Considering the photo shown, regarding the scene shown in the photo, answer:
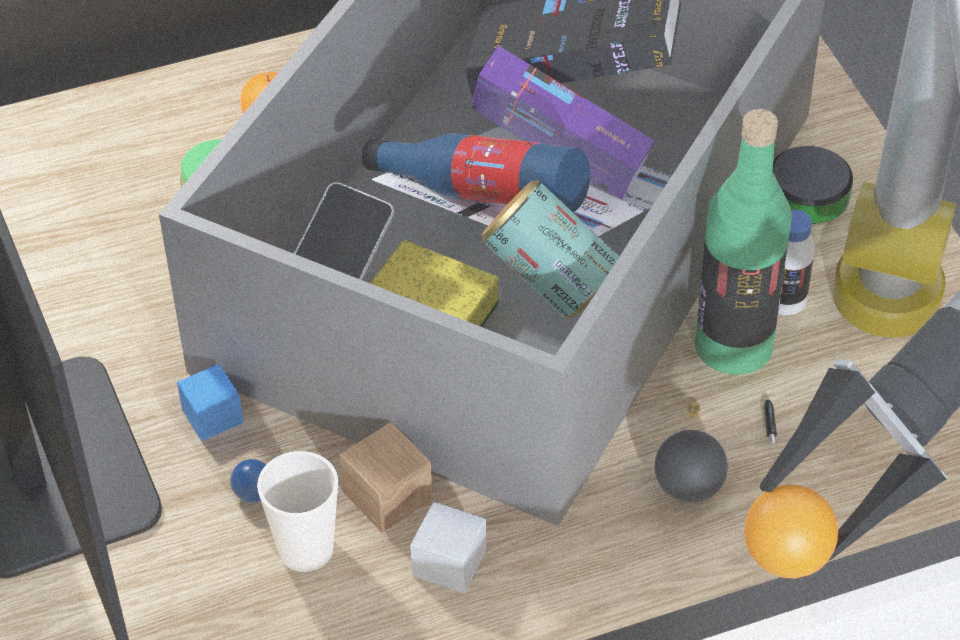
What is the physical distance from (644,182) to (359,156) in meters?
0.298

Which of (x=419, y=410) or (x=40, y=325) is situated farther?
(x=419, y=410)

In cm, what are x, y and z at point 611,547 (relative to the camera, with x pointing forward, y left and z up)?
(200.1, -11.9, -20.5)

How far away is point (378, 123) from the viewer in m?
2.320

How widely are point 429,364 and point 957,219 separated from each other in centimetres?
166.2

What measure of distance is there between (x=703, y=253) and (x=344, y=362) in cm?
34.9

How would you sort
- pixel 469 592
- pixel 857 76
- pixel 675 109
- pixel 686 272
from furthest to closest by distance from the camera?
pixel 857 76 → pixel 675 109 → pixel 686 272 → pixel 469 592

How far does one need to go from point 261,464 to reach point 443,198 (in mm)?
307

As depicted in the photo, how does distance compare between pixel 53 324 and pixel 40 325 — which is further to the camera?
pixel 53 324

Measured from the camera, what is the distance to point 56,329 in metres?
2.178

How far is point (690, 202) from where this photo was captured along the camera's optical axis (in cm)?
203.7

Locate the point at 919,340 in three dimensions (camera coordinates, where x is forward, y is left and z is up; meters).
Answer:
(1.792, -0.355, -0.017)

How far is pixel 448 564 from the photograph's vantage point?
1944 millimetres

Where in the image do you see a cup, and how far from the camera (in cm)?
(300,508), 199.7 cm

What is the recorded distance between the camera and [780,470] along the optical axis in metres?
1.752

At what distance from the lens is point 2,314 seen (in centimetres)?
188.0

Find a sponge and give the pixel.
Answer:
(440,283)

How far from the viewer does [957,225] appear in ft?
11.109

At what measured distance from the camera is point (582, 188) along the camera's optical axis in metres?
2.045
